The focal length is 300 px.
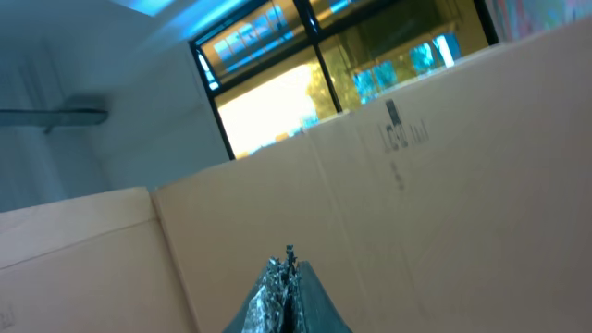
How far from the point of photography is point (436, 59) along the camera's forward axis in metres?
2.43

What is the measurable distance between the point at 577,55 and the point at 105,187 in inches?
179.94

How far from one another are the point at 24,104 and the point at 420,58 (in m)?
4.24

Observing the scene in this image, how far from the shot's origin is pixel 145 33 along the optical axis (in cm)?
298.1

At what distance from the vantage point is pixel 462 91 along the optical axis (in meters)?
0.69

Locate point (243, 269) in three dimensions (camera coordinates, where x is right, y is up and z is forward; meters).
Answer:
(-0.168, -0.354, 1.019)

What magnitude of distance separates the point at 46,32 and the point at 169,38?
126.7cm

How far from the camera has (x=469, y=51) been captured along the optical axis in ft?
7.59

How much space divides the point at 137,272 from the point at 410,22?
2.59 meters

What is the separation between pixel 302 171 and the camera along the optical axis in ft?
2.90

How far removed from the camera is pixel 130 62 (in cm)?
320.1

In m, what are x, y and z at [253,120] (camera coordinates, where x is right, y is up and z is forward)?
(-0.412, 0.467, 3.149)

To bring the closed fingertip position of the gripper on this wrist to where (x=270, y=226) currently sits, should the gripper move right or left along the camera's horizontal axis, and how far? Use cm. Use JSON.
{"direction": "left", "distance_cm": 7.2}

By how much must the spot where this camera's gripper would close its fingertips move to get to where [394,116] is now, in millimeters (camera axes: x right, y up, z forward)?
(257, 160, 665)

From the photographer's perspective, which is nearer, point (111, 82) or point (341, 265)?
point (341, 265)

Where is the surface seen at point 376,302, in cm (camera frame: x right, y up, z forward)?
(23.1, -38.1, 83.3)

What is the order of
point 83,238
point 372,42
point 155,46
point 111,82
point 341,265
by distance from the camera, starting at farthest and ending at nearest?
1. point 111,82
2. point 155,46
3. point 372,42
4. point 83,238
5. point 341,265

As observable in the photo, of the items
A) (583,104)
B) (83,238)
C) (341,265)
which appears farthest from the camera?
(83,238)

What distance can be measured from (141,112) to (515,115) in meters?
3.71

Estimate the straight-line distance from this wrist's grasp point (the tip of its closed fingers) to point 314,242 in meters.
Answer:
0.82

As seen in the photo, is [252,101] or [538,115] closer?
[538,115]

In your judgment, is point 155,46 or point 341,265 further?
point 155,46

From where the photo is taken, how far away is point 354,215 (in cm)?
83.3

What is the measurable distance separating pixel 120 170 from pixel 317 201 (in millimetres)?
3701

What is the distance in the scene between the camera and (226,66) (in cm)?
318.8

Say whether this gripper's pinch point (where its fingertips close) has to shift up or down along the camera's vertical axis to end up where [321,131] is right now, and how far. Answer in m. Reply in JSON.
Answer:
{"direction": "up", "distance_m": 0.129}

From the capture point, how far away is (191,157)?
10.985 ft
